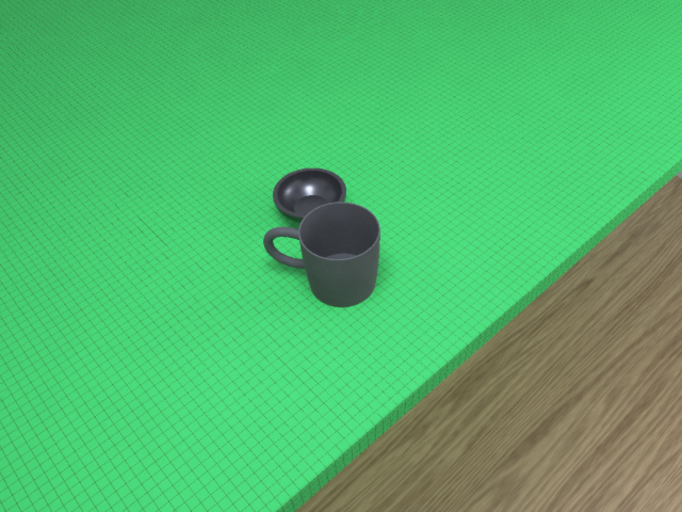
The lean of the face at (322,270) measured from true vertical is 2°.
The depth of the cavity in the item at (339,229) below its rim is 6.9 cm.
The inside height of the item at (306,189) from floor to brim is 2.3 cm.
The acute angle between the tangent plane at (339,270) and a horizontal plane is 89°.
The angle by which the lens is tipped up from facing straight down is 42°.
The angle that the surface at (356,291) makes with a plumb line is 5°.
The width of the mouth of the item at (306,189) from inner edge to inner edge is 7.3 cm.
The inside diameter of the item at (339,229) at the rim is 7.4 cm.
